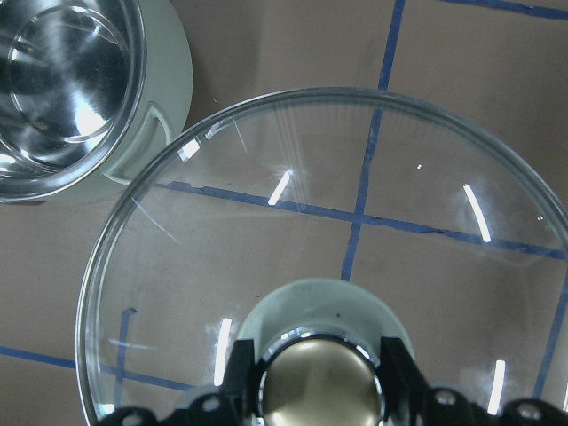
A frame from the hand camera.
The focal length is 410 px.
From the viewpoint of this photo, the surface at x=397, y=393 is 5.2 in away.
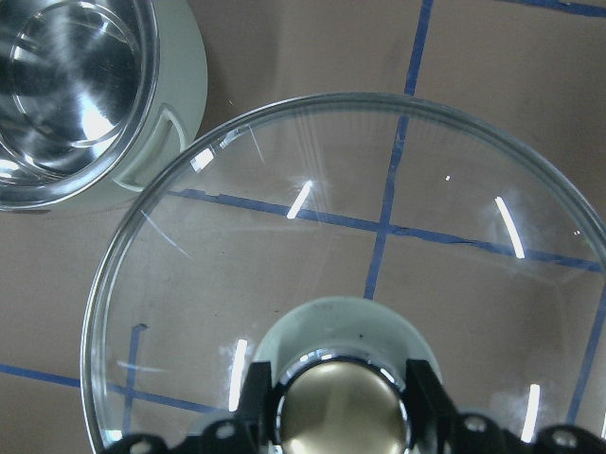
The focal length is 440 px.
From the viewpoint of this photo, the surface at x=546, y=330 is 17.8 in away.
